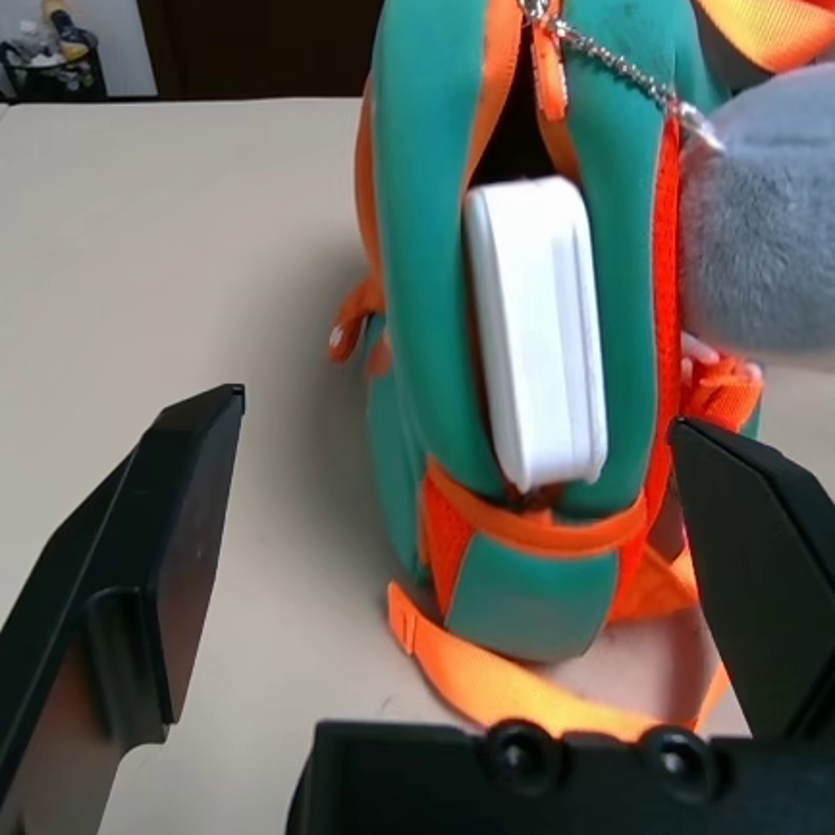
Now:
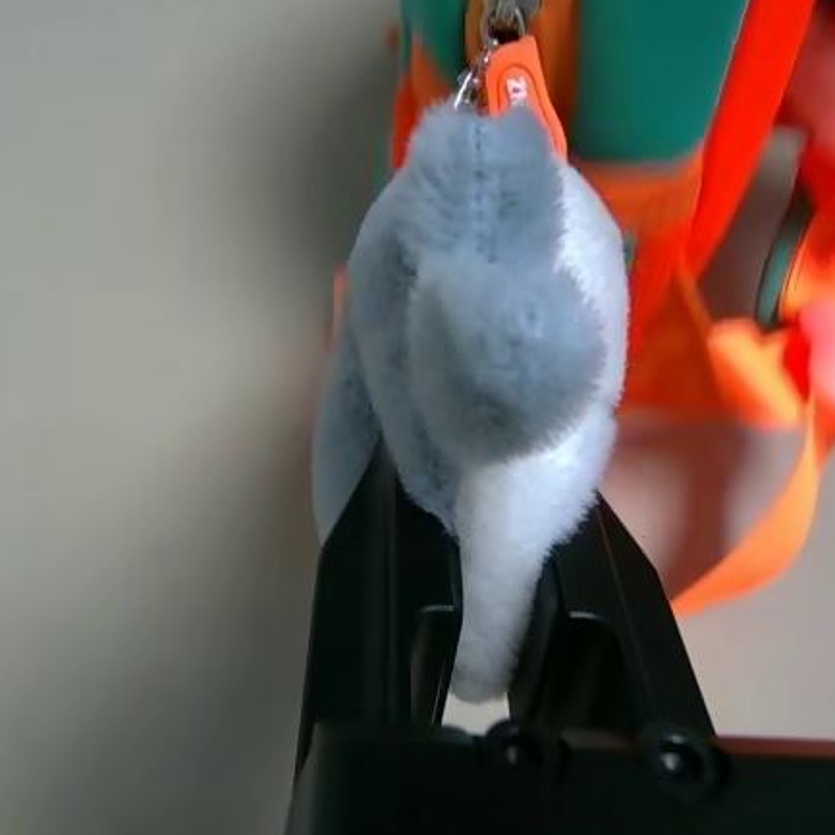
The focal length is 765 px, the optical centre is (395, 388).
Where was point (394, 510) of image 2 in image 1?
on the gripper
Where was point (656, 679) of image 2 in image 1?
on the gripper
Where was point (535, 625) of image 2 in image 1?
on the gripper
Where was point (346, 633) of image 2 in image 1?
on the gripper
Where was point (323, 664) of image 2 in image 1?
on the gripper
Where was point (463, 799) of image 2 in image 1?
on the gripper
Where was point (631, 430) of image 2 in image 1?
[614, 636]
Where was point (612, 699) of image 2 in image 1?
on the gripper
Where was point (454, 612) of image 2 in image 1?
on the gripper
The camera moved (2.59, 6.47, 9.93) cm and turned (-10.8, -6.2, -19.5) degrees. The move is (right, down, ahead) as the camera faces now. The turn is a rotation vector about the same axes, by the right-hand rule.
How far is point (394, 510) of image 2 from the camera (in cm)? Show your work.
In image 1: it moves with the camera, so can't triangulate
Depth by eye ≈ 10.1 cm
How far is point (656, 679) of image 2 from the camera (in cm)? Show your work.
In image 1: it moves with the camera, so can't triangulate
Depth by eye ≈ 8.1 cm
